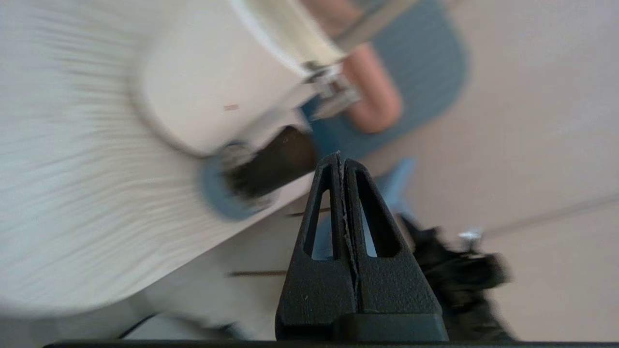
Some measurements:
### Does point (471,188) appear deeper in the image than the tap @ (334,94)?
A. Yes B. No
A

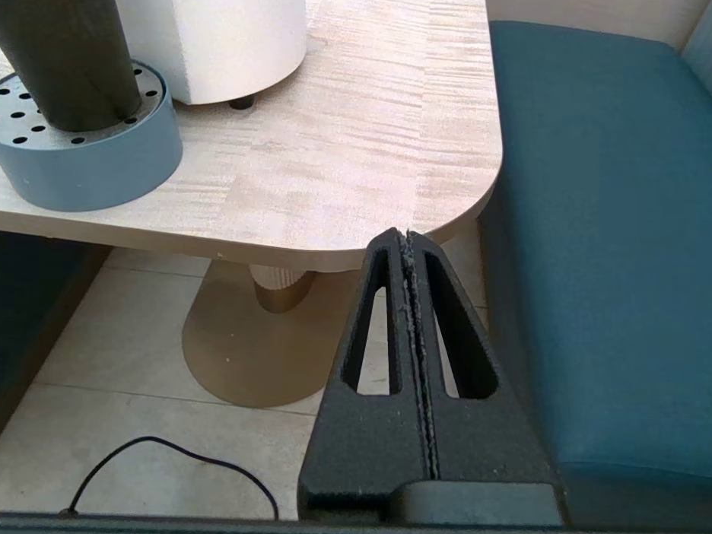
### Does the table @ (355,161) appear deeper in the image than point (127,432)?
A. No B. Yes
A

